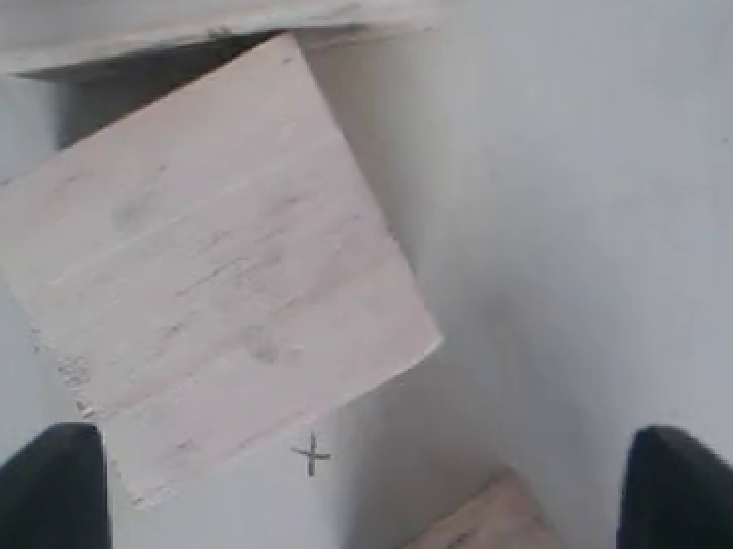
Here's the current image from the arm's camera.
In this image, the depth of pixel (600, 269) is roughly 23.0 centimetres.
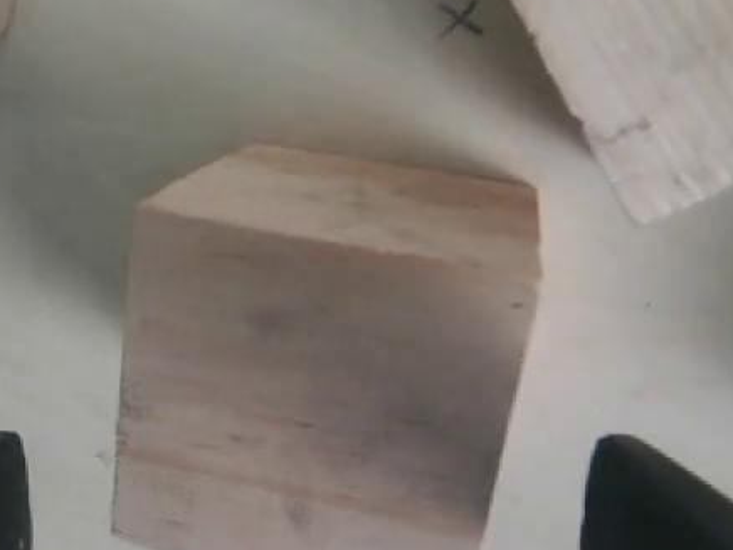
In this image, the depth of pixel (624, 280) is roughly 17.3 centimetres.
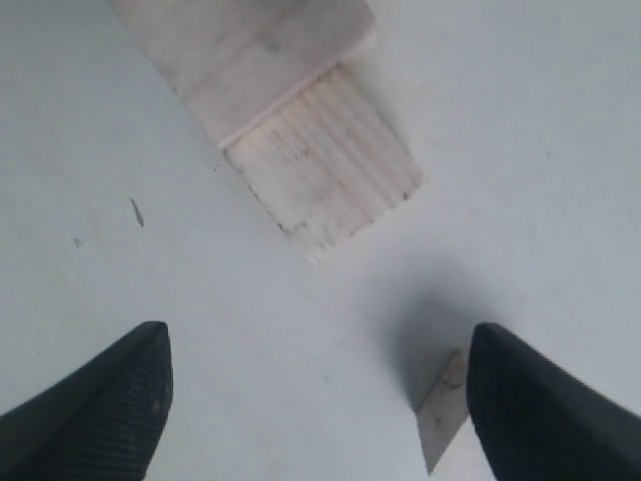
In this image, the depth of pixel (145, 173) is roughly 21.8 centimetres.
